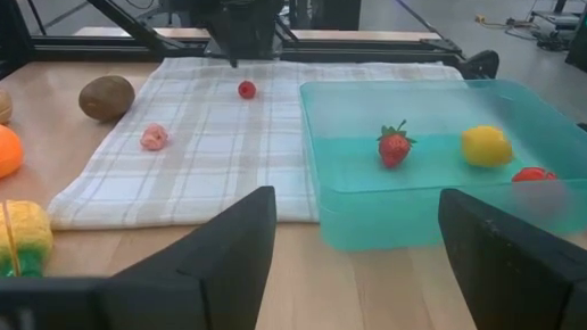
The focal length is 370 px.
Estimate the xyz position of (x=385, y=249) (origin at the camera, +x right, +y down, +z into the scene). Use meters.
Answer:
(0.076, 0.070, 0.303)

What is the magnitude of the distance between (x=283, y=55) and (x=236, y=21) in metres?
0.182

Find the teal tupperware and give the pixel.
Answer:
(435,194)

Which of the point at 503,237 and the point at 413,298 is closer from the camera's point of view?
the point at 503,237

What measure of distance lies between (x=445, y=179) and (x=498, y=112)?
133mm

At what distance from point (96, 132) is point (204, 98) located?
0.137 meters

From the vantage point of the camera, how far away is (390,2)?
13.509ft

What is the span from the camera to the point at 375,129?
0.434 m

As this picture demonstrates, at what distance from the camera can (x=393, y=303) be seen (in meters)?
0.265

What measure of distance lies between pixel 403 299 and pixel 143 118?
363mm

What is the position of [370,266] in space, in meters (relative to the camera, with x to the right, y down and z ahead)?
(0.061, 0.080, 0.291)

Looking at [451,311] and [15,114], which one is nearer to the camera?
[451,311]

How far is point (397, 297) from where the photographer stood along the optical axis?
26.9 cm

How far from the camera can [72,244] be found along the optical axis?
0.311m

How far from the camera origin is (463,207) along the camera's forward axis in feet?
0.290

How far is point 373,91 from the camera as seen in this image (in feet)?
1.344

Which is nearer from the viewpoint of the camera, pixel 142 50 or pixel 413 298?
pixel 413 298

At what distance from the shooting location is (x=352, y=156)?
1.330 ft
